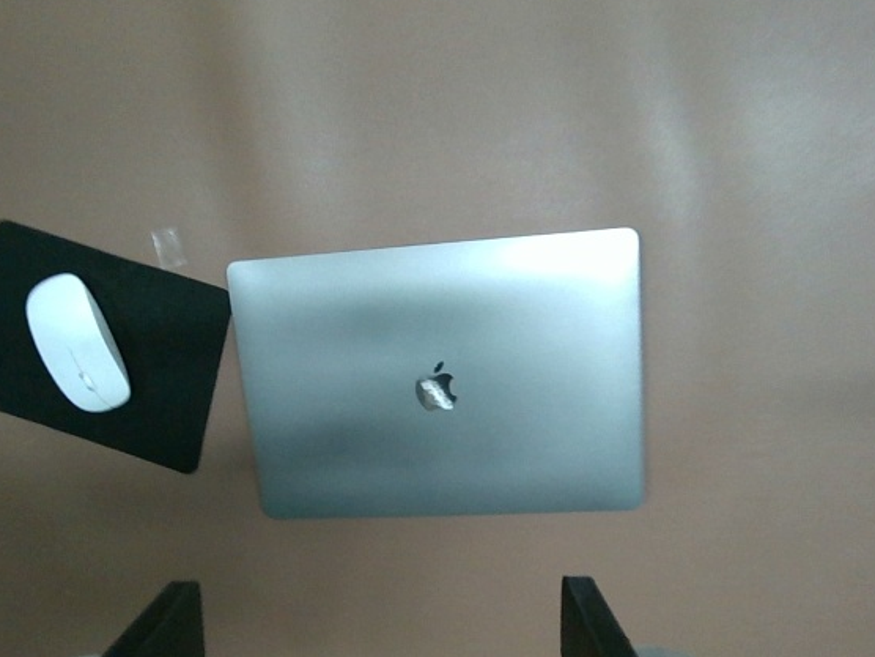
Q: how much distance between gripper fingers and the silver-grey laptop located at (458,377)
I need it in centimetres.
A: 30.3 centimetres
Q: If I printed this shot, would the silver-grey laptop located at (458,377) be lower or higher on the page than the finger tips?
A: higher
